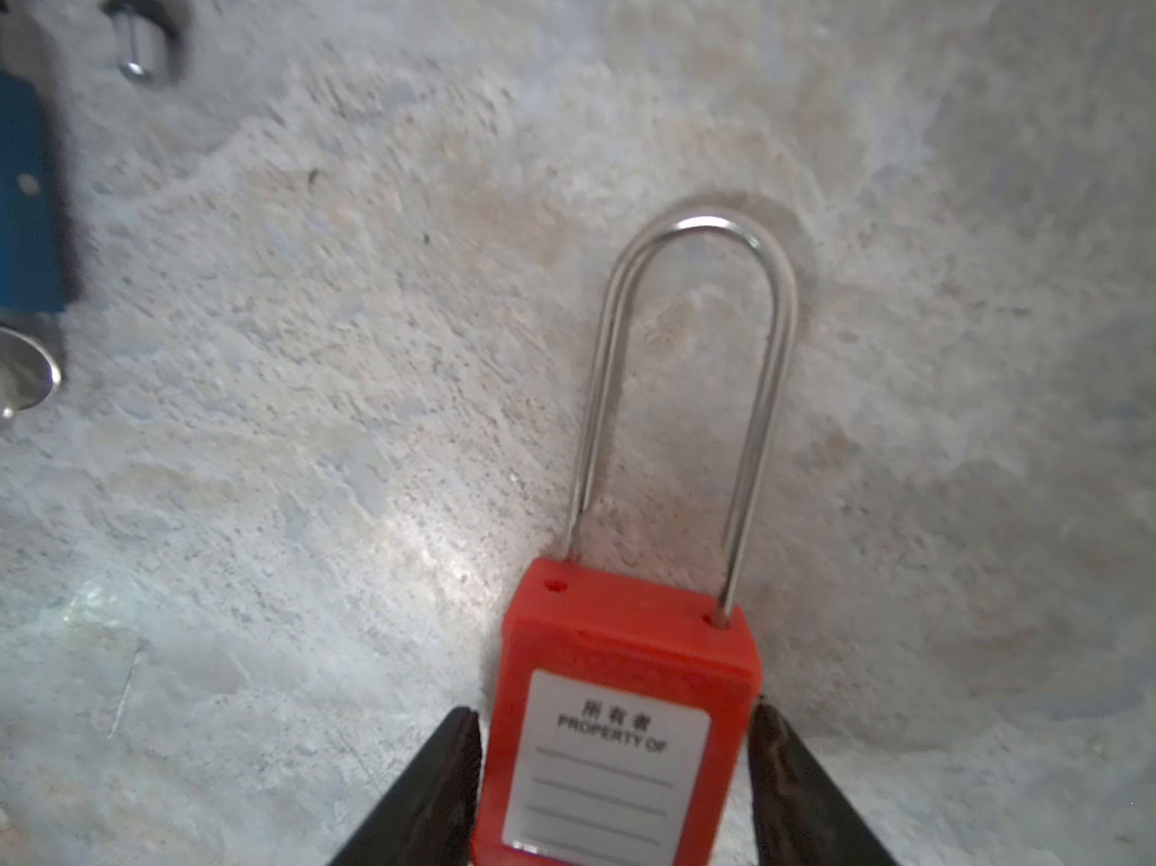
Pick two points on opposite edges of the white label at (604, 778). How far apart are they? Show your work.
Real size ≈ 2.7 cm
Opposite edges: (517, 757), (690, 800)
Apparent size = √((690 − 517)² + (800 − 757)²) = 178 px
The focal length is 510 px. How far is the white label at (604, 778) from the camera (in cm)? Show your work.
Distance = focal length × real size / apparent size = 510 × 2.7 / 178 = 7.7 cm
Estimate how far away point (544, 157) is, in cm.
8.1
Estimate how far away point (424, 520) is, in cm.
9.5
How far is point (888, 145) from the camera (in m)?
0.075
